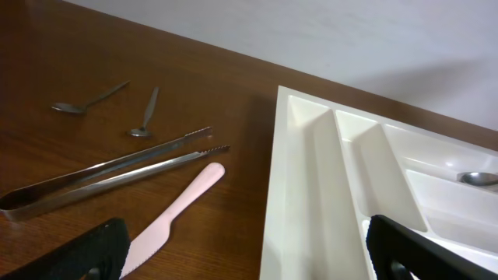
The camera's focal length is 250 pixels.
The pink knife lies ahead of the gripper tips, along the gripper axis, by 0.09 m.
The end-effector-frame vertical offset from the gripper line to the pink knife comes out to 0.11 m down.
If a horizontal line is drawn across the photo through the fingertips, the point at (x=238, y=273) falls below it.
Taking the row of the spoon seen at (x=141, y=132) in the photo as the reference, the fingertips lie below it.
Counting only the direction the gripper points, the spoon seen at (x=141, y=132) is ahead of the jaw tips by 0.22 m.
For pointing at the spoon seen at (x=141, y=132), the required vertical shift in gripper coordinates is down.
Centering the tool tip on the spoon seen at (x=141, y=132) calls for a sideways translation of 0.14 m to the left.
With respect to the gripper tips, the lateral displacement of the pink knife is 0.09 m to the left.
